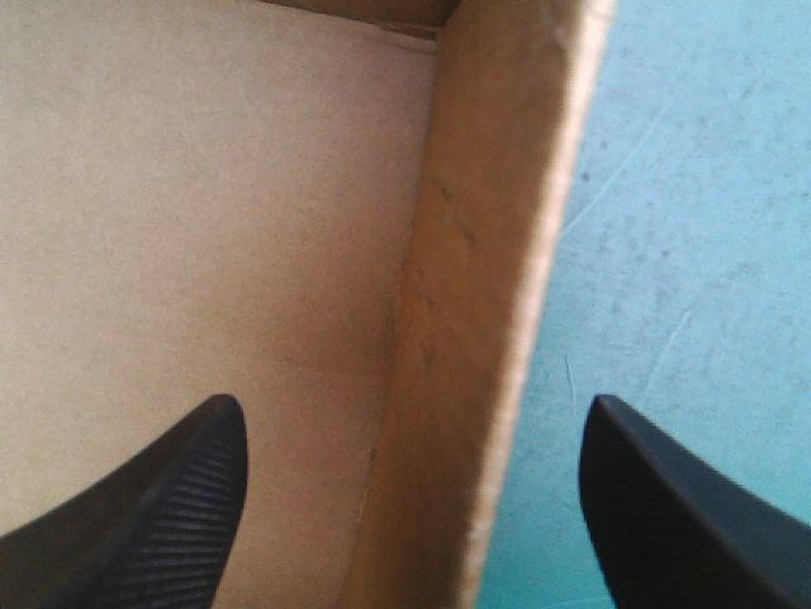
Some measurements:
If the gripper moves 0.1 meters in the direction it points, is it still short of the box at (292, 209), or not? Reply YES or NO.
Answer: NO
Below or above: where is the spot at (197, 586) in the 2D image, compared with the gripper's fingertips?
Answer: below
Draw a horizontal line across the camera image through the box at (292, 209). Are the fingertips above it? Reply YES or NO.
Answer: NO
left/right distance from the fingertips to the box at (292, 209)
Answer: 3.2 centimeters left
